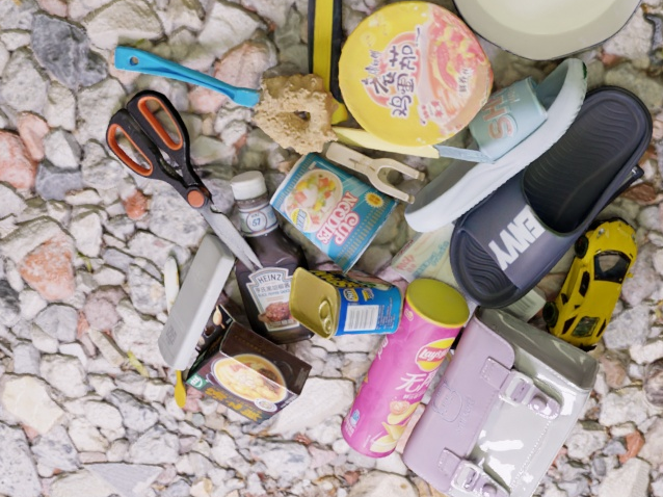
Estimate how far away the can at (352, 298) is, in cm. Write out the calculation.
Opposite edges: (289, 300), (400, 312)
True span across the line of sight ≈ 11.8 cm
Span in pixels = √((400 - 289)² + (312 - 300)²) = 112 px
Focal length ≈ 950 px
Depth = focal length · true span / span in pixels = 950 · 11.8 / 112 = 100.1 cm
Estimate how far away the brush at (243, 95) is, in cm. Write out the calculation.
Opposite edges: (114, 54), (344, 119)
True span across the line of sight ≈ 24.4 cm
Span in pixels = √((344 - 114)² + (119 - 54)²) = 239 px
Depth = focal length · true span / span in pixels = 950 · 24.4 / 239 = 97.0 cm
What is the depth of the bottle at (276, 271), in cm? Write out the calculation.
Opposite edges: (261, 172), (271, 340)
True span across the line of sight ≈ 18.5 cm
Span in pixels = √((271 - 261)² + (340 - 172)²) = 168 px
Depth = focal length · true span / span in pixels = 950 · 18.5 / 168 = 104.6 cm
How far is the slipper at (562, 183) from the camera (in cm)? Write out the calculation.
Opposite edges: (460, 288), (645, 106)
True span across the line of sight ≈ 26.1 cm
Span in pixels = √((645 - 460)² + (288 - 106)²) = 260 px
Depth = focal length · true span / span in pixels = 950 · 26.1 / 260 = 95.4 cm
